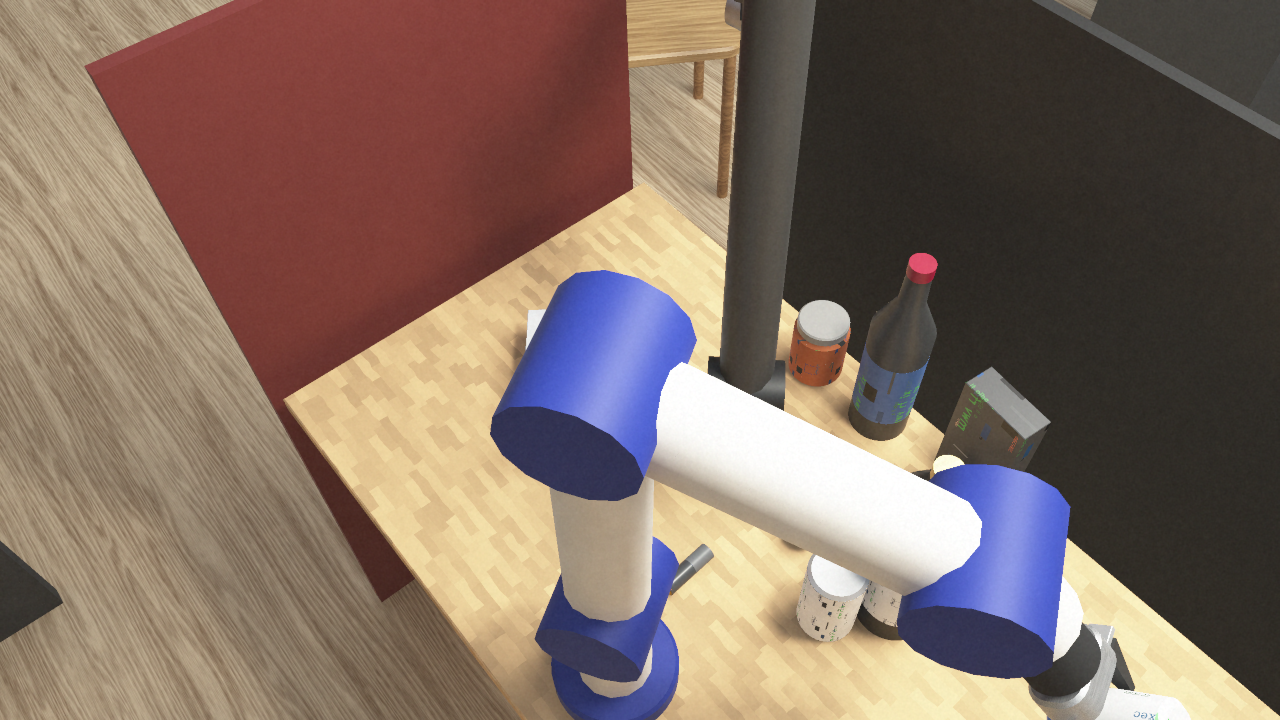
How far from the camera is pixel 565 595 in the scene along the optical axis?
38.07 inches

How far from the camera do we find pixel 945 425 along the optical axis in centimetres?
189.7

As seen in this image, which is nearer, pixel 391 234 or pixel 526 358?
pixel 526 358

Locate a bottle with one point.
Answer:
[895,356]

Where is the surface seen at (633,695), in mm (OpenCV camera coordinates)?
(-7, 360, 1121)

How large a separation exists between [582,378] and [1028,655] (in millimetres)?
366

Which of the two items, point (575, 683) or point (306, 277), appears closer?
point (575, 683)

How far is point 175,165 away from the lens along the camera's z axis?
1119mm

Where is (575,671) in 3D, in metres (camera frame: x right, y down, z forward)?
(-0.070, 0.339, 1.137)

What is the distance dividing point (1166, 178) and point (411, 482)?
0.993 meters

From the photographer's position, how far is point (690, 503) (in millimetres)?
1295

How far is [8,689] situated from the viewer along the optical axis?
1.929 meters

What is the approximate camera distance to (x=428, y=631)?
1977 mm

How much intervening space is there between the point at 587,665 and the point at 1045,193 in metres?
0.892

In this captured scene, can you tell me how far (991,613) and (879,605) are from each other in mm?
454

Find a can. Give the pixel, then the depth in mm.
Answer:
(829,600), 1094 mm

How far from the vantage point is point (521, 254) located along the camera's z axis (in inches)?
63.42

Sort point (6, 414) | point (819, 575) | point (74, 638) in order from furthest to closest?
point (6, 414) → point (74, 638) → point (819, 575)

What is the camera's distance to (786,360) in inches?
55.91
